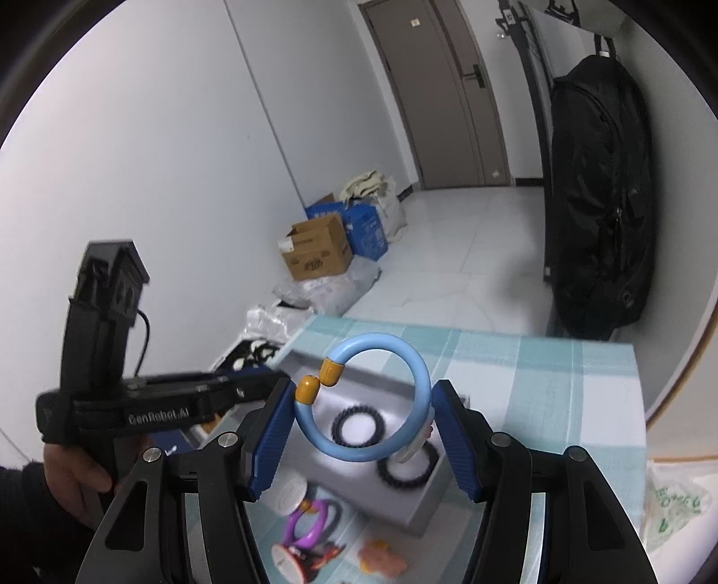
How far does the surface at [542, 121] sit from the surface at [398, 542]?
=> 38.4 in
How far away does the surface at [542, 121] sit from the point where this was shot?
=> 21.7 in
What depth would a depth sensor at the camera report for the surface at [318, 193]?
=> 55.7 in
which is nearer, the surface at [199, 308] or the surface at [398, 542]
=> the surface at [398, 542]
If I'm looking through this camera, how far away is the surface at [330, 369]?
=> 4.4 in
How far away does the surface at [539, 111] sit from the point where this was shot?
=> 21.0 in
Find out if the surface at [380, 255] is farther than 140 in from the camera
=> no
